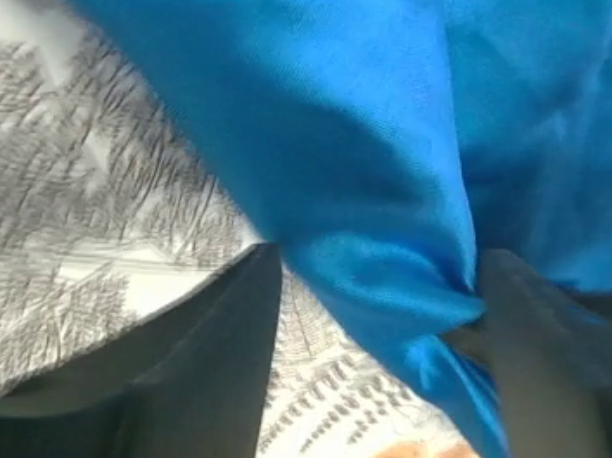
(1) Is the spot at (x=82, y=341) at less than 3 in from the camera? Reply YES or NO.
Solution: NO
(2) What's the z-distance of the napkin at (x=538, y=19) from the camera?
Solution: 6.8 in
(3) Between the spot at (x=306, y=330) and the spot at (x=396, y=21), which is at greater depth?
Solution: The spot at (x=306, y=330)
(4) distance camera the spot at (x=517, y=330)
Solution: 4.1 in
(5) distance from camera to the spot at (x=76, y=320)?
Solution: 6.7 in
